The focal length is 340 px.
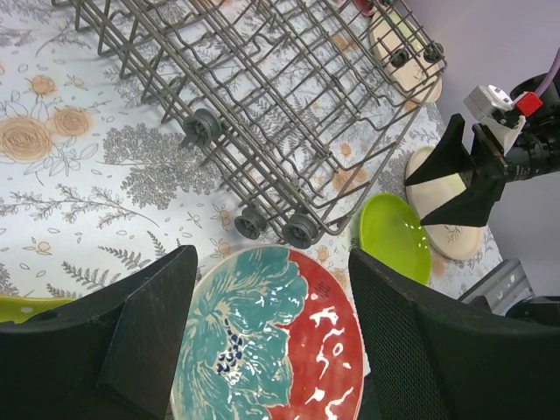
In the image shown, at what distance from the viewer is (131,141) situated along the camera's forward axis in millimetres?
331

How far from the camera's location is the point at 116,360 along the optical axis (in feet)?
0.254

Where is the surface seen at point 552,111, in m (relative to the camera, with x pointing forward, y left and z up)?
(0.407, -0.335, 0.122)

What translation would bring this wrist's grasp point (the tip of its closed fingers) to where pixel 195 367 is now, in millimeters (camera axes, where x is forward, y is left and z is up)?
(136, 64, -111)

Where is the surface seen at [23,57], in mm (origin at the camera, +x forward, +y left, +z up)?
(299, 221, 137)

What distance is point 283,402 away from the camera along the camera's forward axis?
0.327 metres

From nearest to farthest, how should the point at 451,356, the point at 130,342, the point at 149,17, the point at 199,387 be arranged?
the point at 451,356 → the point at 130,342 → the point at 199,387 → the point at 149,17

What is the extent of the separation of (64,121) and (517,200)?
77.5 cm

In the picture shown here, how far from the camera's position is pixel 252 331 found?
332mm

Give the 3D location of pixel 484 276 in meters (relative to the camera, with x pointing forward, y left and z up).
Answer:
(0.625, -0.389, -0.116)

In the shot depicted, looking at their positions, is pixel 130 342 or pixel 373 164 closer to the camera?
pixel 130 342

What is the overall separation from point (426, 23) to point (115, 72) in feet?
2.271

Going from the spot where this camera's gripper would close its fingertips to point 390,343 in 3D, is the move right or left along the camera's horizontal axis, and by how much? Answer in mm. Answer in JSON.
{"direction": "right", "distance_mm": 34}

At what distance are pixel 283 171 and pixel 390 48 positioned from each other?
0.410 metres

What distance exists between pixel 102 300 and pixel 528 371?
0.089m

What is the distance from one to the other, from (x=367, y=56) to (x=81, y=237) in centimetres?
54.7

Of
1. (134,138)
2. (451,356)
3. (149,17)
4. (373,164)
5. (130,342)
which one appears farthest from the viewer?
(373,164)

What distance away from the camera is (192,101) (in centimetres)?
37.2

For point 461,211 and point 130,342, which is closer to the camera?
point 130,342

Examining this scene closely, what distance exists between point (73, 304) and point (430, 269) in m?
0.516

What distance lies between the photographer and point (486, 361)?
0.051 meters

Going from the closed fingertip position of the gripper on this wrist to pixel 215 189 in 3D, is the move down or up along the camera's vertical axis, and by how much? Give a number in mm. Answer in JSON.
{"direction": "up", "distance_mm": 43}

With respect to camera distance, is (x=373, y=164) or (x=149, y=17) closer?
(x=149, y=17)

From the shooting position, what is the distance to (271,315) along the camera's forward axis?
34.8 centimetres

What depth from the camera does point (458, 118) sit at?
44.4cm

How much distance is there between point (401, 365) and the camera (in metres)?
0.086

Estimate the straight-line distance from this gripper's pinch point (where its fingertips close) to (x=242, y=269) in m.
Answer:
0.190
